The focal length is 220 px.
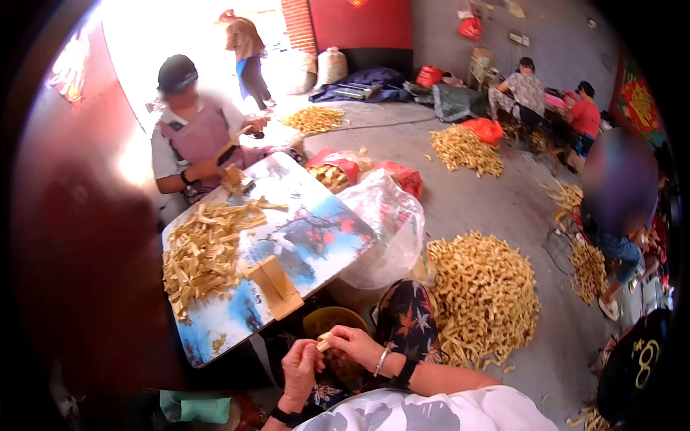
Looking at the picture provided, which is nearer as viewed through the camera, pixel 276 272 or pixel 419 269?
pixel 276 272

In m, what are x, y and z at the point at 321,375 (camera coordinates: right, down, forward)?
(-0.060, 0.367, 0.490)

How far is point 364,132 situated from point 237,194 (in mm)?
1225

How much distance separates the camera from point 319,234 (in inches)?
22.26

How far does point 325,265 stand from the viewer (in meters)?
0.51

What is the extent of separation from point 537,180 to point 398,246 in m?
1.47

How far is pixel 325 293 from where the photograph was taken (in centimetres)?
94.2

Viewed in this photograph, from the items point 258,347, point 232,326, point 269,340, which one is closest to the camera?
point 232,326

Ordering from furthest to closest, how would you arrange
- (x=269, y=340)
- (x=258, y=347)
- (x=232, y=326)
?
(x=258, y=347) → (x=269, y=340) → (x=232, y=326)

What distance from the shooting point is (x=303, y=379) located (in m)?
0.33

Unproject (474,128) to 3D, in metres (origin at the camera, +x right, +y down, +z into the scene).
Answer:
(1.029, -0.838, 1.382)

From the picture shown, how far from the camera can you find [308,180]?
0.70m

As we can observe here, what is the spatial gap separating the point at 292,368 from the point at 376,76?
256.7 cm

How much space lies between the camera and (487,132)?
1268mm

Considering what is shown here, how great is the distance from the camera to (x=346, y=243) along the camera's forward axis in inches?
21.27

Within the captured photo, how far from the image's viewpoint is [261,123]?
69.7 cm

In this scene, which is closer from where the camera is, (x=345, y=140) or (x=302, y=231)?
(x=302, y=231)

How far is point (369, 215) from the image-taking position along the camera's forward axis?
2.139ft

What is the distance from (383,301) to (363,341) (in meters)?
0.23

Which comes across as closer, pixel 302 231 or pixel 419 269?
pixel 302 231

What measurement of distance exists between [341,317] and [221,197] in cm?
60.9

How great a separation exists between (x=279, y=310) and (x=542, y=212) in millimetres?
1598

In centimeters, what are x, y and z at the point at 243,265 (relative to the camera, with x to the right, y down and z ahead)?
(-26.0, 8.0, 52.6)
